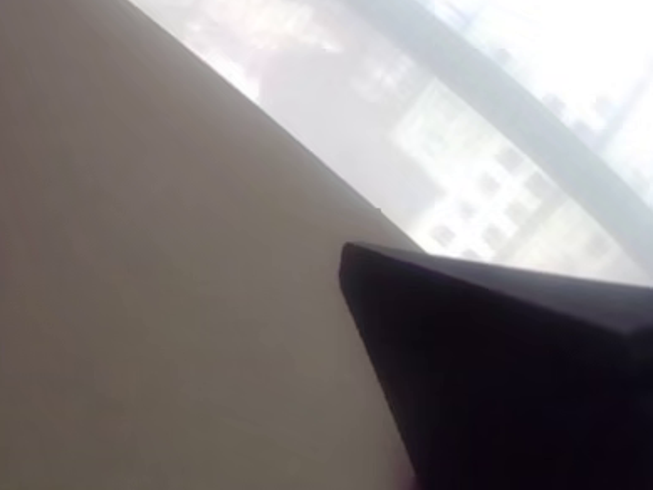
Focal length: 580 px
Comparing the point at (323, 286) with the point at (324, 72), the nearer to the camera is the point at (323, 286).
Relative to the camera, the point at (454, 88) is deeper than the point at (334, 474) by 370 mm.
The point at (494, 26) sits 616 mm from the camera.
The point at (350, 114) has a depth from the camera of 686 mm.
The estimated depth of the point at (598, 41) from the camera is 591 mm.
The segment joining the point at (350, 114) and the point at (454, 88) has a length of 131 mm.
